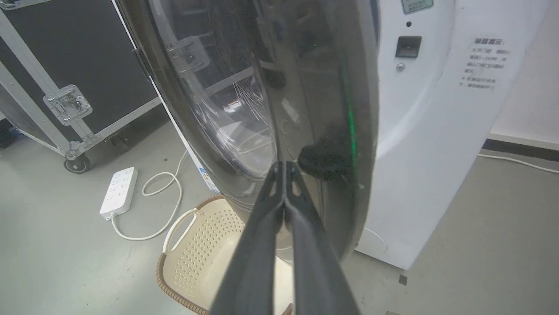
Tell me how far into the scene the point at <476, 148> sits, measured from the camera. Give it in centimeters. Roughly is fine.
24 cm.
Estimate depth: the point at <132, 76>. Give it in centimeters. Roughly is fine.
101 cm.
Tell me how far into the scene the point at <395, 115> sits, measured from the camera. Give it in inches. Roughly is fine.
11 in.
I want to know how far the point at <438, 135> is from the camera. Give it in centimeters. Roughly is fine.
25 cm.
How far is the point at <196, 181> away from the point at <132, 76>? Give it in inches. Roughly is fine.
25 in.
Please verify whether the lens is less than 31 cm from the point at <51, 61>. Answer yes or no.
No.
